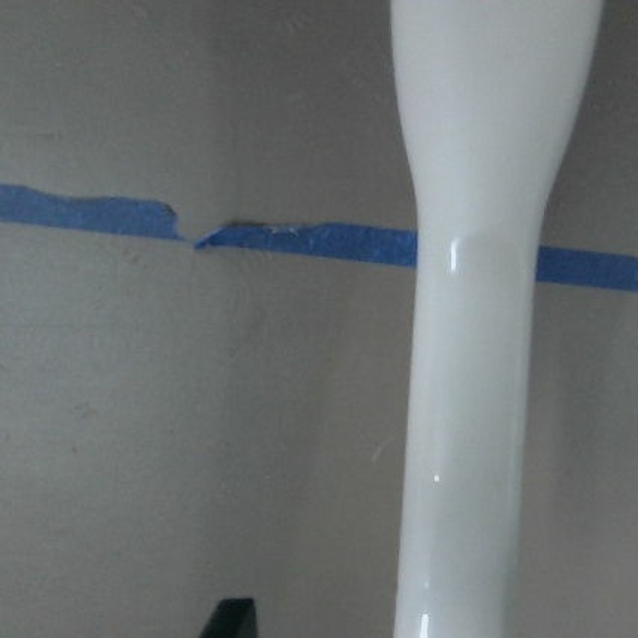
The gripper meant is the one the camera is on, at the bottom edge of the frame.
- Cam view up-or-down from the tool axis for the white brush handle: up
